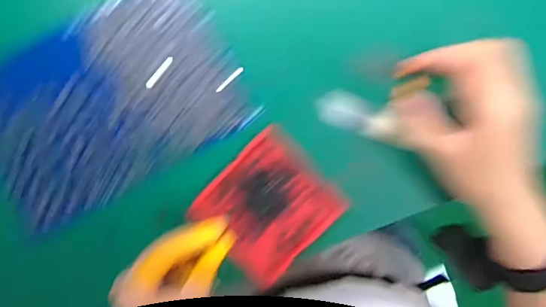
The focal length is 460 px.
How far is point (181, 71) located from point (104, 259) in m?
0.184

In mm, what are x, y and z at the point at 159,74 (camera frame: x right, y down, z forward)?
(-99, -69, 400)

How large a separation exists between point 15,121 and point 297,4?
289mm

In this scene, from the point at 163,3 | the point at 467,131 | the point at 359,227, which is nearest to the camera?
the point at 467,131

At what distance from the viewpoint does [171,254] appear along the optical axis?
1.107ft

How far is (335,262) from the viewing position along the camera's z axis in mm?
538

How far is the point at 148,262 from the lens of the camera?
1.092 feet

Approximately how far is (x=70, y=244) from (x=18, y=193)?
0.064m

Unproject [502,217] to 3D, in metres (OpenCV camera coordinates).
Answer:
(0.176, 0.049, 0.350)

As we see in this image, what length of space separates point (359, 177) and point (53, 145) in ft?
0.922

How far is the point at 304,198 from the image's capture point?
40.6 centimetres

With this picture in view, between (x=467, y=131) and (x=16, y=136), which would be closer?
(x=467, y=131)

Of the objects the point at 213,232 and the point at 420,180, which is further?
the point at 420,180

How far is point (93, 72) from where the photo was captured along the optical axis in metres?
0.400

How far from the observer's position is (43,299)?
1.414 feet

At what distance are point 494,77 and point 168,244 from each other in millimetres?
262

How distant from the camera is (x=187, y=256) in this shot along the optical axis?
341mm

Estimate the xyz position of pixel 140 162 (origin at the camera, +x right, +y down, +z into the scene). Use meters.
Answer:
(-0.117, 0.008, 0.404)

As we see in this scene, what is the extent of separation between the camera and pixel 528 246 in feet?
1.151

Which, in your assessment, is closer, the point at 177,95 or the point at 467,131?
the point at 467,131

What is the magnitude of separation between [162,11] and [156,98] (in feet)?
0.243

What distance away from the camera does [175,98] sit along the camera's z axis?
1.314 ft

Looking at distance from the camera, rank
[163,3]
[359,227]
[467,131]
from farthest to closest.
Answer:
[359,227] > [163,3] > [467,131]
